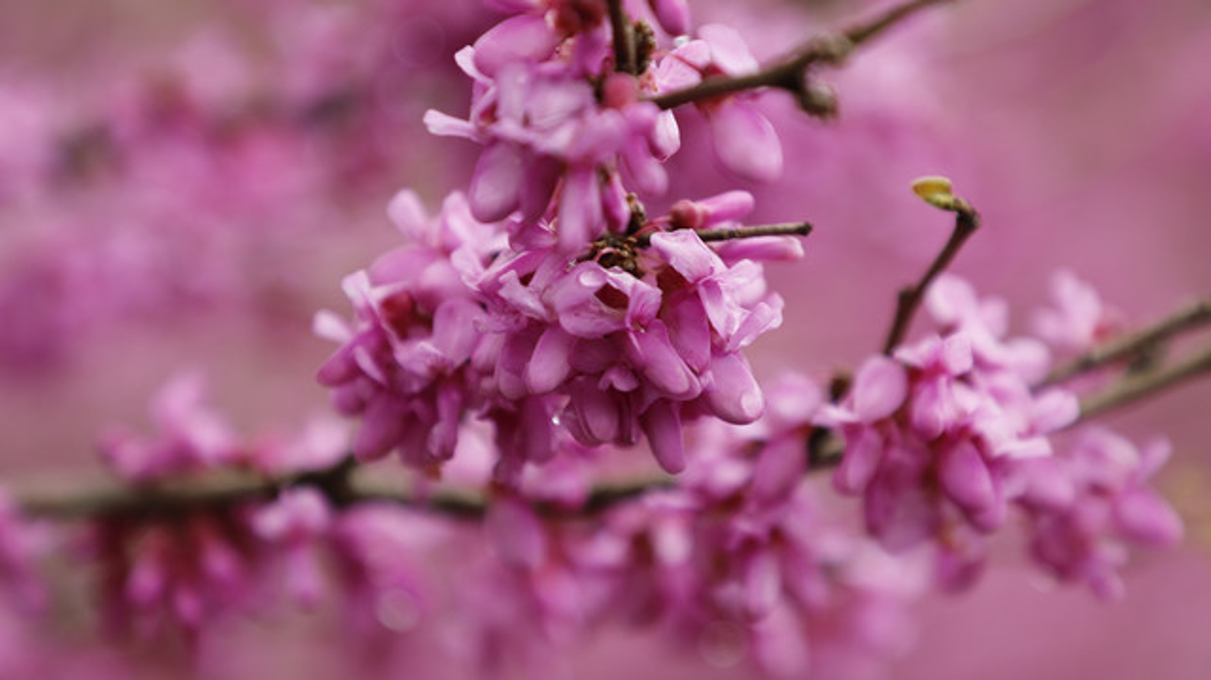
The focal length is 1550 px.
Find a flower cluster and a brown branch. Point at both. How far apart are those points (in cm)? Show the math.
Flower cluster: at (989, 450), depth: about 19.1 cm
Brown branch: at (739, 233), depth: about 17.5 cm
Offset in the image plane: about 4.1 cm
Depth offset = 19.1 - 17.5 = 1.6 cm
Total distance = sqrt(offset in the image plane^2 + depth offset^2) = sqrt(4.1^2 + 1.6^2) = 4.4 cm
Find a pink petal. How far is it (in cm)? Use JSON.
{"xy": [514, 42], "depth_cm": 16.4}
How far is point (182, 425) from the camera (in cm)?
24.5
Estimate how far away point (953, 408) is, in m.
0.192
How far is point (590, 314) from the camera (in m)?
0.165
